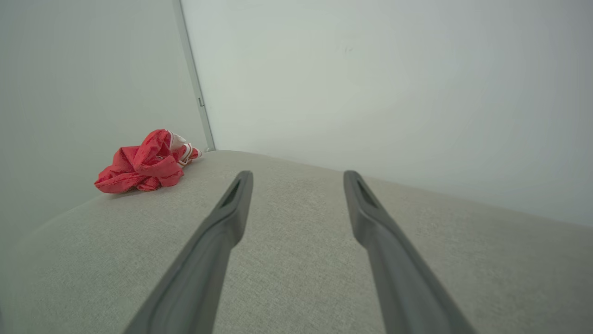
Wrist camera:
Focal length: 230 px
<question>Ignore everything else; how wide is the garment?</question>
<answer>~9.2 centimetres</answer>
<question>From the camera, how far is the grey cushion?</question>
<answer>~24.6 centimetres</answer>
